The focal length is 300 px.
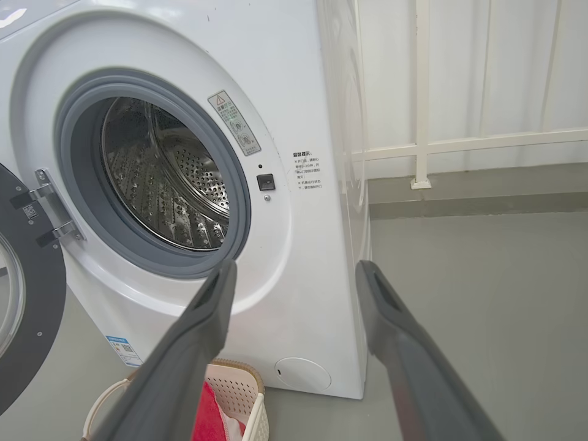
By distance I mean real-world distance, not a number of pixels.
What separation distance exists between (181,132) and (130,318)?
0.432 metres

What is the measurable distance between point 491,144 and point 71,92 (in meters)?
1.169

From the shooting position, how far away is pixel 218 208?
788 millimetres

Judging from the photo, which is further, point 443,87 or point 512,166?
point 512,166

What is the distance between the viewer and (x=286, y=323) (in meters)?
0.476

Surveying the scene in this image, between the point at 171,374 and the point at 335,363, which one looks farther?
the point at 335,363

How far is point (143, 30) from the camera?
12.66 inches

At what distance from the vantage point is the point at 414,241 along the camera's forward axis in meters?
1.001

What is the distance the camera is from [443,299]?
2.465ft

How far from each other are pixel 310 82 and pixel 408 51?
0.836 meters

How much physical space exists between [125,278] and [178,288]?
0.367 feet

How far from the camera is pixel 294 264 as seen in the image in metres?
0.414

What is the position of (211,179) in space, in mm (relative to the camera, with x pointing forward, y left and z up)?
(765, 214, 107)

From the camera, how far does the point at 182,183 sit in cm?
79.5

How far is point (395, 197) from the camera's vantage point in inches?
43.30

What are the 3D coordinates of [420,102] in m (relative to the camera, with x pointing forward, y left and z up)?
(0.976, -0.411, 0.384)

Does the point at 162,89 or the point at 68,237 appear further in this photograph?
the point at 68,237
